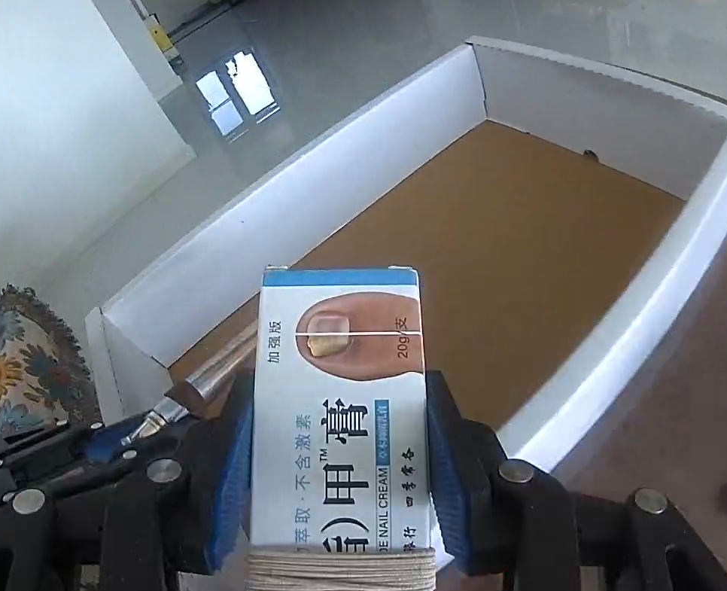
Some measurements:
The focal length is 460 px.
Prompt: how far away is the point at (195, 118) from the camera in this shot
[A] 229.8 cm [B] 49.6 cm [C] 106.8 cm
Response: [A] 229.8 cm

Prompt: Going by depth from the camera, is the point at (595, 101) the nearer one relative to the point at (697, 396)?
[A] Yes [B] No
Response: [B] No

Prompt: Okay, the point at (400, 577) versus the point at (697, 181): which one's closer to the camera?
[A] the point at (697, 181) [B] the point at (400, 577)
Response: [B] the point at (400, 577)

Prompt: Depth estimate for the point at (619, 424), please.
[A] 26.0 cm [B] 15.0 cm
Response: [A] 26.0 cm

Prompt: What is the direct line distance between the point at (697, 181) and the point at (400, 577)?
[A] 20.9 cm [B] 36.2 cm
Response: [B] 36.2 cm

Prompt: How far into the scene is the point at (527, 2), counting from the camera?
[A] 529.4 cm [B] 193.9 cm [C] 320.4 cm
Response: [B] 193.9 cm

